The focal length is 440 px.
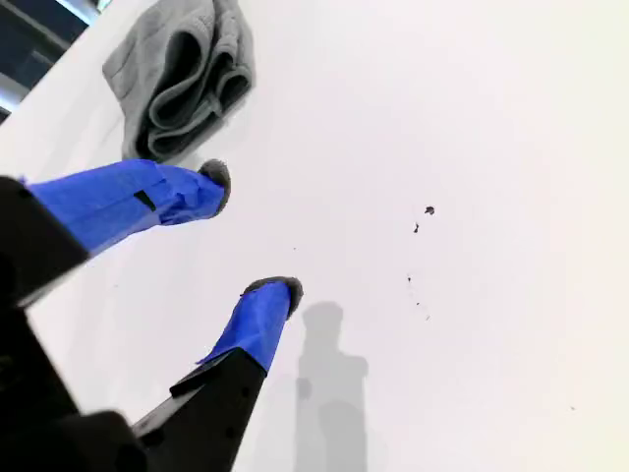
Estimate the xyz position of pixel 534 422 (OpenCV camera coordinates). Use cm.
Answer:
(5.4, 4.7, 11.2)

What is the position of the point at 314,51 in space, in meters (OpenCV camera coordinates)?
(-0.002, -0.079, 0.192)

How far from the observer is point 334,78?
181 millimetres

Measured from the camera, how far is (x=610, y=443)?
102 mm

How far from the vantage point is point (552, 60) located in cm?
13.4

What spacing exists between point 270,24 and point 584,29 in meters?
0.14

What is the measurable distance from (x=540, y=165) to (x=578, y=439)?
7.2 centimetres

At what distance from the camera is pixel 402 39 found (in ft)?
0.54

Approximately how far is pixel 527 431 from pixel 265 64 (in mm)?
178

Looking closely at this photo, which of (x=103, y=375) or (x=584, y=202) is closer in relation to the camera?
(x=584, y=202)

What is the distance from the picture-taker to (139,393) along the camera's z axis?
7.75 inches

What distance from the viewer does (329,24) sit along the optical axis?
7.48 inches

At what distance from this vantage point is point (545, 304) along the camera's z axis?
11.7cm

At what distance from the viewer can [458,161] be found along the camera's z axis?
5.60 inches

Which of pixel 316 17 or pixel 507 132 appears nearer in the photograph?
pixel 507 132

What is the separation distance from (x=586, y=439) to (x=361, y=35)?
0.15 metres

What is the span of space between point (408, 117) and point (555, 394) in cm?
9.7

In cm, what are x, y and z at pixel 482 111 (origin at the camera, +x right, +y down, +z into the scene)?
(5.2, -4.0, 14.2)

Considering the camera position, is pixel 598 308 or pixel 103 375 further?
pixel 103 375

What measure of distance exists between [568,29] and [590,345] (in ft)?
0.30

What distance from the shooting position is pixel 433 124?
15.1 centimetres
